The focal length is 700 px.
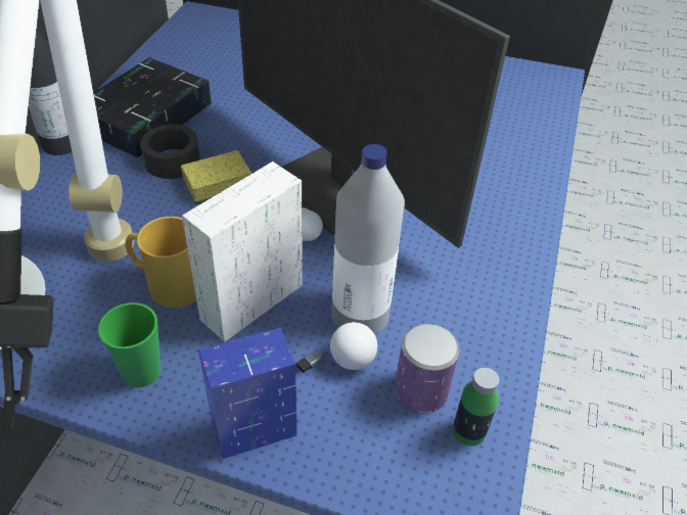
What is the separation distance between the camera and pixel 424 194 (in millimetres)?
1077

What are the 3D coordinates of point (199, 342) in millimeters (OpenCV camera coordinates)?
(-213, 127, 1023)

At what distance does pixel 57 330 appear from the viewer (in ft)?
3.37

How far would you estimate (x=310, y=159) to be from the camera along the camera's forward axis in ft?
4.32

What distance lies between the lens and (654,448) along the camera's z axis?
6.190 feet

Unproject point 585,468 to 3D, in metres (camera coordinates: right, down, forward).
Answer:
(0.622, 0.545, 1.836)

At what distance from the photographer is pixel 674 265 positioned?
236.1 centimetres

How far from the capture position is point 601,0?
1476 mm

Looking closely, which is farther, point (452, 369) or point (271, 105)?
point (271, 105)

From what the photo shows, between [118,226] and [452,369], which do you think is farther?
[118,226]

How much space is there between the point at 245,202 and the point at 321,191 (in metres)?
0.35

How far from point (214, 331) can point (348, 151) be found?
38.4 centimetres

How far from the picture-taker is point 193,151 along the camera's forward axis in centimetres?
127.4

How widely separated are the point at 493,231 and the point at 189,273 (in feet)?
1.72

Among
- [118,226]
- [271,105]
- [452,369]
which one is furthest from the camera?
[271,105]

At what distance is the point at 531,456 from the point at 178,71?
130.1cm

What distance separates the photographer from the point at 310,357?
39.35 inches

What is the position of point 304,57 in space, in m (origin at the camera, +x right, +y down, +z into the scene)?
(-0.066, -0.332, 1.156)

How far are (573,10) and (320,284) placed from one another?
86.6 cm

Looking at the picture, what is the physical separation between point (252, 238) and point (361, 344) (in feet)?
0.69

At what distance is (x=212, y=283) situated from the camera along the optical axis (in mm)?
943

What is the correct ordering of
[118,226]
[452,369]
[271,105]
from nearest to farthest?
1. [452,369]
2. [118,226]
3. [271,105]
